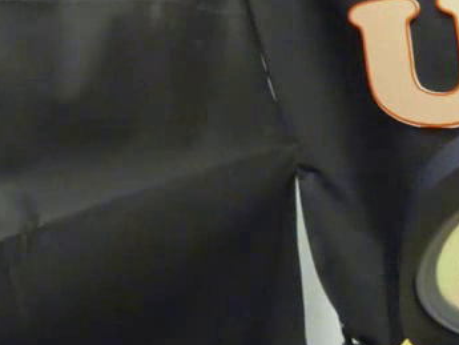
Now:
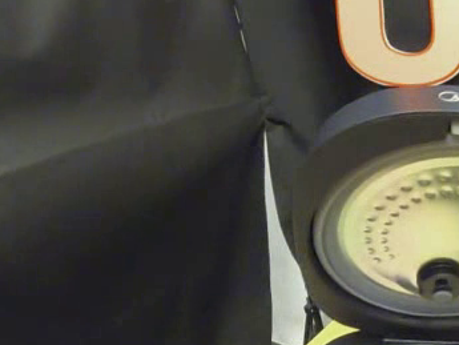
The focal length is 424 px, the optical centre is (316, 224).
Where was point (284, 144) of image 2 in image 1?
[315, 191]
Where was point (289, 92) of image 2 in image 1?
[319, 138]
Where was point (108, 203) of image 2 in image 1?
[152, 252]
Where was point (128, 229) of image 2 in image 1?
[172, 279]
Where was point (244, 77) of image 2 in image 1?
[274, 124]
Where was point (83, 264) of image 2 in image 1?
[128, 315]
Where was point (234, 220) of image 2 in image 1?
[272, 267]
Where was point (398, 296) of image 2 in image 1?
out of view
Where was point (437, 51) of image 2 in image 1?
out of view
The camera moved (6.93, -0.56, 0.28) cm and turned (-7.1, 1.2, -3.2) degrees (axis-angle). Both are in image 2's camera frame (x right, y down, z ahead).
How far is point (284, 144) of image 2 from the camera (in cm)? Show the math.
Same point in image 1: (315, 191)
Lens distortion: too large to triangulate
Estimated depth ≈ 103.4 cm
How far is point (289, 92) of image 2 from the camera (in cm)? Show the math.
Same point in image 1: (319, 138)
Lens distortion: too large to triangulate
Estimated depth ≈ 95.9 cm
